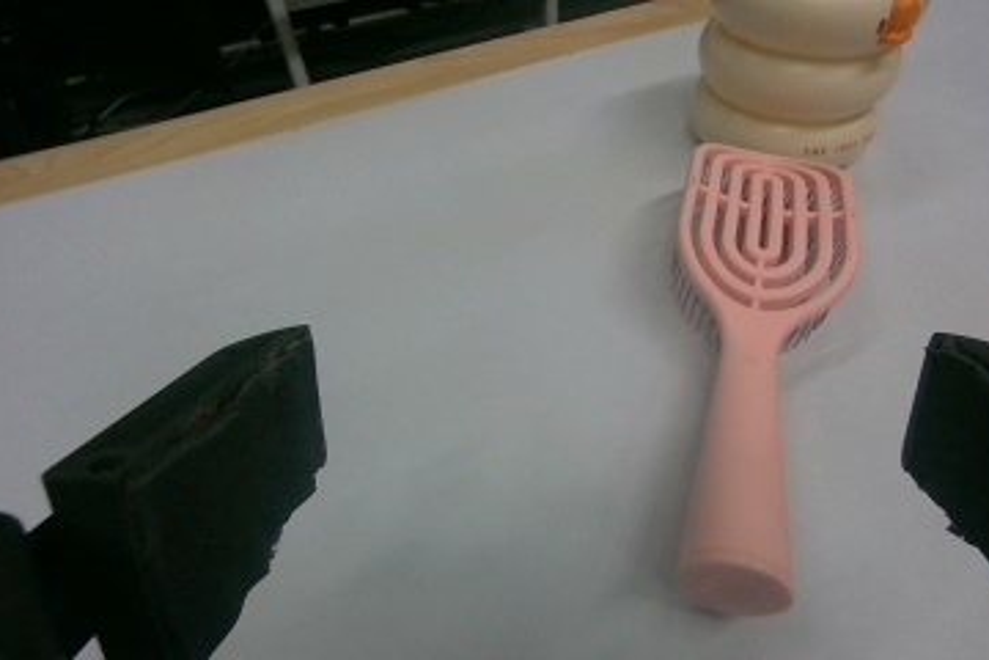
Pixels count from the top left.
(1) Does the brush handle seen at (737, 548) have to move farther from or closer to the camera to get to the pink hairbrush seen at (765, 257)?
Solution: farther
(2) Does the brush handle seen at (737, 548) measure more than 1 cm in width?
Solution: yes
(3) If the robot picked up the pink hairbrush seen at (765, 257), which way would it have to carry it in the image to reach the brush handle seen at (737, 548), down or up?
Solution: down
